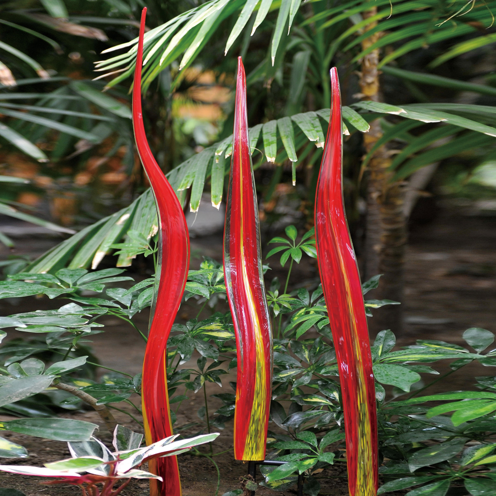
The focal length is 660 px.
| farther from viewpoint the green stem near (285, 291) vs the red glass sculpture near (247, 292) | the green stem |
| farther one between the palm tree trunk near (382, 206) and the plant stem near (207, 416) | the palm tree trunk |
| length of the red glass sculpture near (247, 292) | 2.6 ft |
